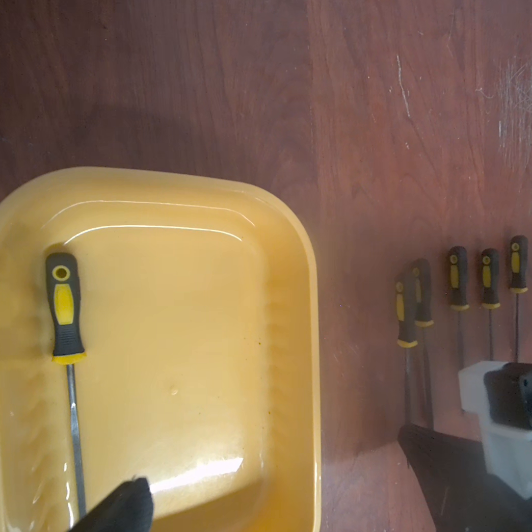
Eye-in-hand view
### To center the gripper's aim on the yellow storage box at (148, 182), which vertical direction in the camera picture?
up

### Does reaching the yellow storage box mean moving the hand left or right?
left

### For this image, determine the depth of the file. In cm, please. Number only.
20.1

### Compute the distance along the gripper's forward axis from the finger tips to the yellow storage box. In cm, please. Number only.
12.4

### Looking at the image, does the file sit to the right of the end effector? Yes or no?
no

